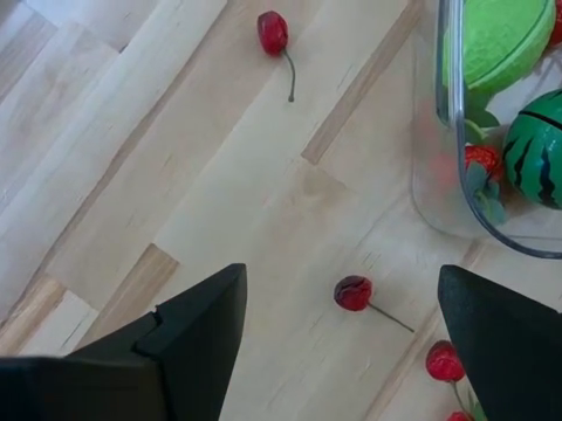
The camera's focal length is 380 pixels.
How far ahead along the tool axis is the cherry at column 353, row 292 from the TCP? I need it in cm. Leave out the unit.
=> 8.6
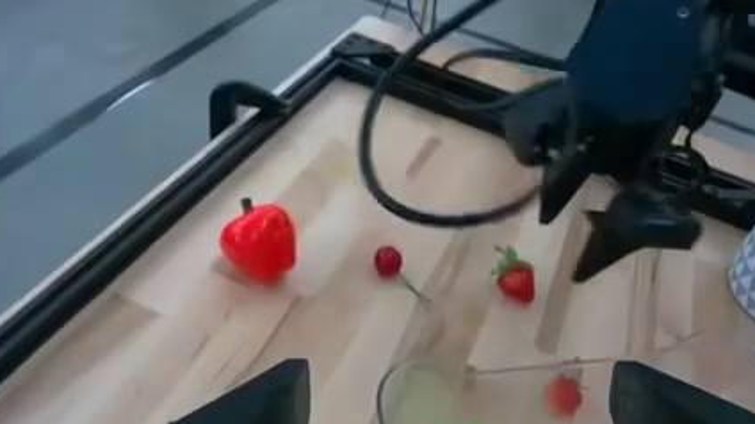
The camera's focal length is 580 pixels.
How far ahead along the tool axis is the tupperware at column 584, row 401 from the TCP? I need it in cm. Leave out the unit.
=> 29.2
